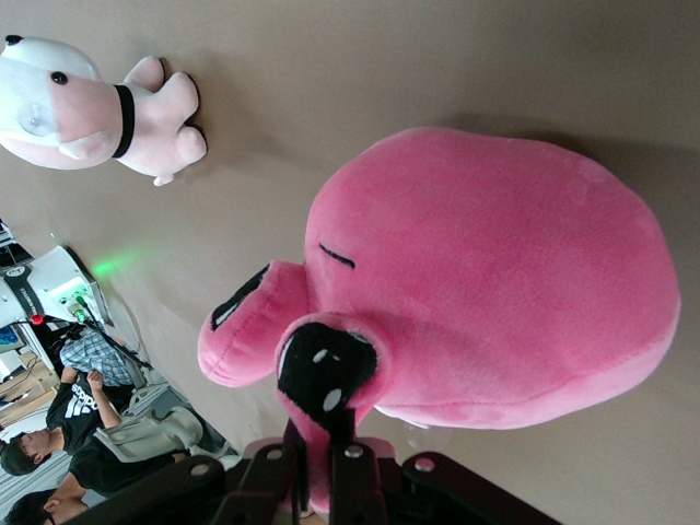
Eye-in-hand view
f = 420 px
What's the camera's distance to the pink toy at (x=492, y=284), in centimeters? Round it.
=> 17 cm from the camera.
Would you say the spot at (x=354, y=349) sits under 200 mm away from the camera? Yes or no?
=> yes
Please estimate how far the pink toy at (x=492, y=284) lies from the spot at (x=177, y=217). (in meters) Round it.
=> Roughly 0.55 m in a straight line.
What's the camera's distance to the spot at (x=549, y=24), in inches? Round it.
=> The camera is 9 in from the spot at (x=549, y=24).
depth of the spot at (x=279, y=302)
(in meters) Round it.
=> Its depth is about 0.18 m.
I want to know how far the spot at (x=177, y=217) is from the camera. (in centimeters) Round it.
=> Roughly 61 cm from the viewpoint.
